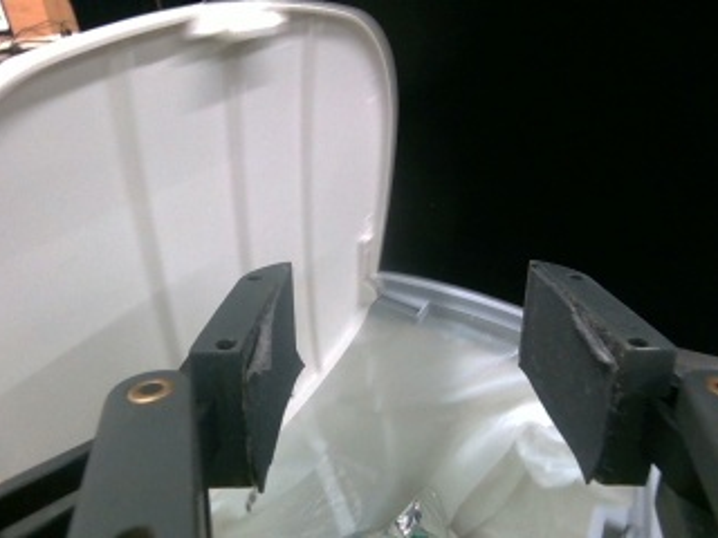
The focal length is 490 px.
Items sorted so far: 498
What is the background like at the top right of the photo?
Plain black
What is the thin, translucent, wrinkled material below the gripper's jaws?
It is a plastic bag used as a liner.
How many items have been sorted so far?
So far, 498 items have been sorted.
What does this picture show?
A robot gripper's two dark jaws are held over an open white bin lined with a translucent plastic bag.
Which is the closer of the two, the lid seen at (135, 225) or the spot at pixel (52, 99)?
the spot at pixel (52, 99)
